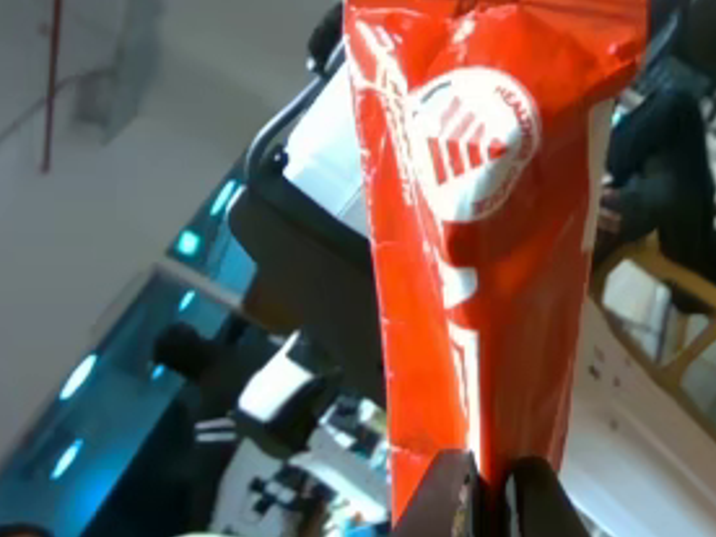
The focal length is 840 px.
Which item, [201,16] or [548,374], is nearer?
[548,374]

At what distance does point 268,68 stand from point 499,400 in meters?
5.021

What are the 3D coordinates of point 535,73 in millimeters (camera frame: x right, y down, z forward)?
(16, -18, 76)

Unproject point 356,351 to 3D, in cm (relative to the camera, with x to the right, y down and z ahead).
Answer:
(0.1, 3.0, 31.8)

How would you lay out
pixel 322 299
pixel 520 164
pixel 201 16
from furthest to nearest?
pixel 201 16
pixel 322 299
pixel 520 164

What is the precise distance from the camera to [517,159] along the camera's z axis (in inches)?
2.95

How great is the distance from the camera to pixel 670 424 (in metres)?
0.357

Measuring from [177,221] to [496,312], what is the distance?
5102 mm

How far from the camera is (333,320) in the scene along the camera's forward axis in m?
0.313

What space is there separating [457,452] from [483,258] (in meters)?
0.025

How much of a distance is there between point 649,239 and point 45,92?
3819 mm

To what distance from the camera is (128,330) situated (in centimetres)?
504.0

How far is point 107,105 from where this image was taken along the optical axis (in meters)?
5.109

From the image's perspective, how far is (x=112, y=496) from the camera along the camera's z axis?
4.773 m

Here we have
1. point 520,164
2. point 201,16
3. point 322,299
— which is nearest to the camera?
point 520,164

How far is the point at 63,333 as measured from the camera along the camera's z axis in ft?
15.751

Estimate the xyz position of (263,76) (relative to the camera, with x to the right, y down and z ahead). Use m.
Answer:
(-0.535, -1.116, 4.962)

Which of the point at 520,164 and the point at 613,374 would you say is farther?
the point at 613,374

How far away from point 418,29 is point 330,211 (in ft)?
0.704

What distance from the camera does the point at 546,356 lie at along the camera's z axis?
0.088m

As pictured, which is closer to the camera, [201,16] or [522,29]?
[522,29]

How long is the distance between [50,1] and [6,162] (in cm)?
92.4

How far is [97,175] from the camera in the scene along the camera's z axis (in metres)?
5.034
